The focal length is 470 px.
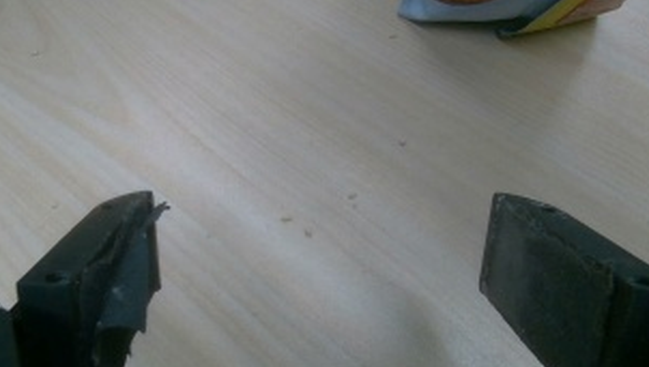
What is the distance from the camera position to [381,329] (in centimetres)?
12.5

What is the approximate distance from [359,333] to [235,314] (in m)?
0.033

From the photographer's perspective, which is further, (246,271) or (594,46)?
(594,46)

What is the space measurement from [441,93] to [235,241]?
0.087 meters

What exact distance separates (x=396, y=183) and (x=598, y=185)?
63 mm

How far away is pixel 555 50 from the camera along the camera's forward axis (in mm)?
179

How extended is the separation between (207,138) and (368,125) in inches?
2.07

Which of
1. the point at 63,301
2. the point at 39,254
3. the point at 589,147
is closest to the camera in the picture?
the point at 63,301

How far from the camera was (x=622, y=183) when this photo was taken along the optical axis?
0.506 ft

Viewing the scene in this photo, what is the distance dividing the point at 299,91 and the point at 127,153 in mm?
61

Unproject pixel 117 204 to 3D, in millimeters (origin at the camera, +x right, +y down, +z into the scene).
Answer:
(-38, 4, 83)

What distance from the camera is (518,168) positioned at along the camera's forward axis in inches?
6.04

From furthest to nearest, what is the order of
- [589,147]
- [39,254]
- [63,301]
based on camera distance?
1. [589,147]
2. [39,254]
3. [63,301]

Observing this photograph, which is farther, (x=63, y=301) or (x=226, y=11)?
(x=226, y=11)

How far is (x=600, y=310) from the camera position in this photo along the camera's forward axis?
0.236 ft

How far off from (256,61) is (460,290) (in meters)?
0.101

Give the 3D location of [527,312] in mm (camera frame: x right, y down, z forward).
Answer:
(36, 23, 88)

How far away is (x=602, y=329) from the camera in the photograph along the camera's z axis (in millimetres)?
72

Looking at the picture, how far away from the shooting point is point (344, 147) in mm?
151

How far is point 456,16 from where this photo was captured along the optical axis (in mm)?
167

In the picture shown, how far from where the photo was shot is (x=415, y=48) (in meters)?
0.174

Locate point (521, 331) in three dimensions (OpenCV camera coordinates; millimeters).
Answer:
(36, 27, 90)

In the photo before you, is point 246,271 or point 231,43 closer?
point 246,271
